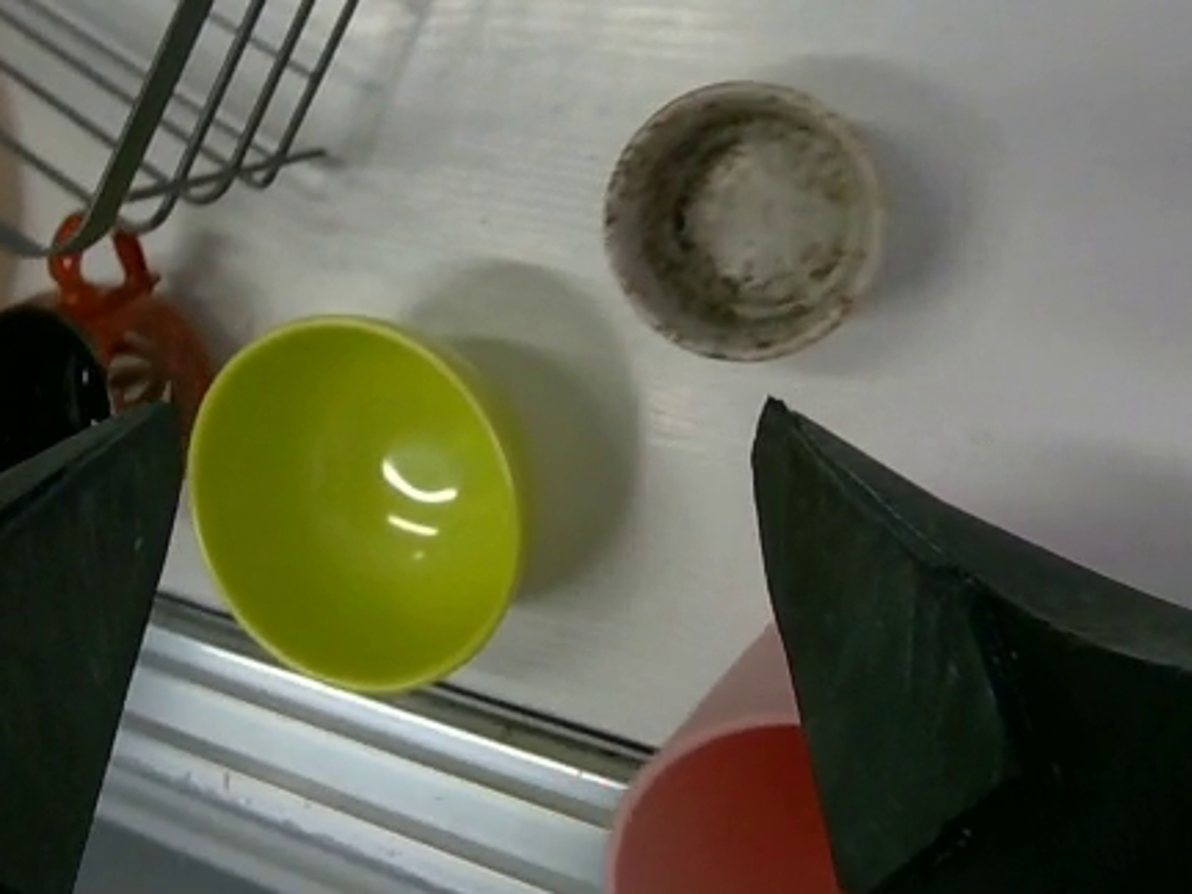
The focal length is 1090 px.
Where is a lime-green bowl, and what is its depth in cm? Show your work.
Location: (357, 509)
Endpoints: (355, 318), (355, 688)
Span in pixels = 688 - 318 = 370 px
True span ≈ 11.0 cm
Depth = focal length × true span / span in pixels = 1090 × 11.0 / 370 = 32.4 cm
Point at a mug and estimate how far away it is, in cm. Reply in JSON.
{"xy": [64, 360], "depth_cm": 37.2}
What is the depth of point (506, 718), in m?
0.368
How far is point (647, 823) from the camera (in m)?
0.213
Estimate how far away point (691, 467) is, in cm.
33.1
